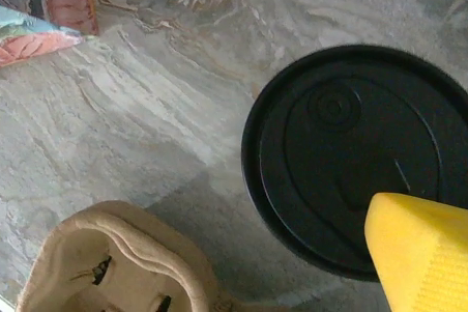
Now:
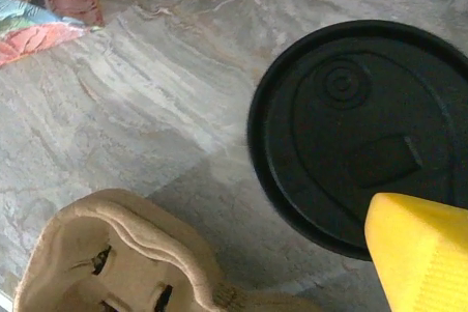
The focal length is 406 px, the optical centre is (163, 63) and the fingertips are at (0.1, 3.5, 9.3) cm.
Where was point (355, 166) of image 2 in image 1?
[345, 188]
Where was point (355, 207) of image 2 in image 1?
[345, 228]
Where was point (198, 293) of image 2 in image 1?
[195, 306]
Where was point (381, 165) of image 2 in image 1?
[371, 188]
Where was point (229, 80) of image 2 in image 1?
[228, 93]
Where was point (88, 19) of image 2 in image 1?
[84, 28]
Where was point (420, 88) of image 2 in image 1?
[411, 114]
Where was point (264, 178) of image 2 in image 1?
[257, 196]
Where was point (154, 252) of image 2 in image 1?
[153, 265]
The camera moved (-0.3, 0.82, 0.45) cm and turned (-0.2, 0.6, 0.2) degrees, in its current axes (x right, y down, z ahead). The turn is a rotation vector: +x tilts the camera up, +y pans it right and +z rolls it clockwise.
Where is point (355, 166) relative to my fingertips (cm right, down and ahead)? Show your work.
Match in image 1: (345, 188)
Lens distortion: small
With the camera's turn undone = (345, 188) rotated by (0.2, -0.6, -0.2) degrees = (340, 185)
Parallax in y = 185 - 166 = 19 px
Pixels from centre = 185 - 63 = 122 px
Depth = (focal length * move down - pixels from centre * move ahead) / parallax = (406 * 0.82 - 122 * 0.45) / 19 = (332.92 - 54.9) / 19 = 278.02 / 19 = 14.6 cm
Right of the camera = (x - centre x) * depth / focal length = (355 - 163) * 14.6 / 406 = 6.9 cm
Down from the camera = (y - centre y) * depth / focal length = (166 - 63) * 14.6 / 406 = 3.7 cm
From the fingertips = (right, down, depth) - fingertips = (6.9, 3.7, 14.6) - (0.1, 3.5, 9.3) = (6.8, 0.2, 5.3) cm
If I closed now, would that point be between the fingertips? no
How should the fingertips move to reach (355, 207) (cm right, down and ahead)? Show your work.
Match in image 1: (345, 228)
Lens distortion: small
With the camera's turn undone = (345, 228) rotated by (0.2, -0.6, -0.2) degrees = (340, 225)
Parallax in y = 225 - 207 = 18 px
Pixels from centre = 225 - 63 = 162 px
Depth = (focal length * move down - pixels from centre * move ahead) / parallax = (406 * 0.82 - 162 * 0.45) / 18 = (332.92 - 72.9) / 18 = 260.02 / 18 = 14.4 cm
Right of the camera = (x - centre x) * depth / focal length = (355 - 163) * 14.4 / 406 = 6.8 cm
Down from the camera = (y - centre y) * depth / focal length = (207 - 63) * 14.4 / 406 = 5.1 cm
From the fingertips = (right, down, depth) - fingertips = (6.8, 5.1, 14.4) - (0.1, 3.5, 9.3) = (6.7, 1.6, 5.1) cm
If I closed now, would that point be between the fingertips? no
